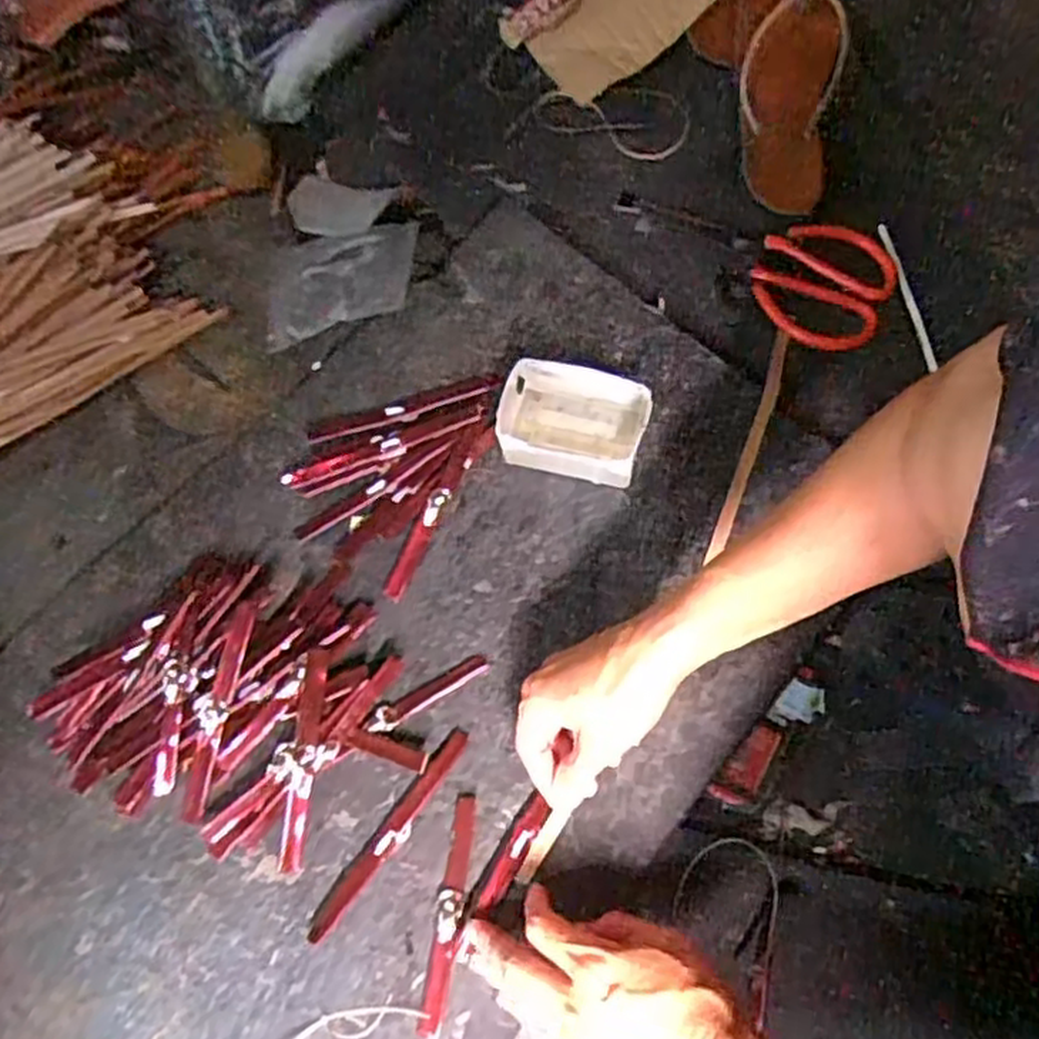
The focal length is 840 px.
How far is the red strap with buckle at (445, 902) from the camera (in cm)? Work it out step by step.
Opposite edges: (467, 793), (428, 1038)
Real size ≈ 15.7 cm
Apparent size = √((467 − 428)² + (1038 − 793)²) = 248 px
Distance from the camera = focal length × real size / apparent size = 840 × 15.7 / 248 = 53.2 cm
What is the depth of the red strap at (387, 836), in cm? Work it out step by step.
Opposite edges: (467, 734), (308, 941)
Real size ≈ 17.0 cm
Apparent size = √((467 − 308)² + (941 − 734)²) = 261 px
Distance from the camera = focal length × real size / apparent size = 840 × 17.0 / 261 = 54.7 cm
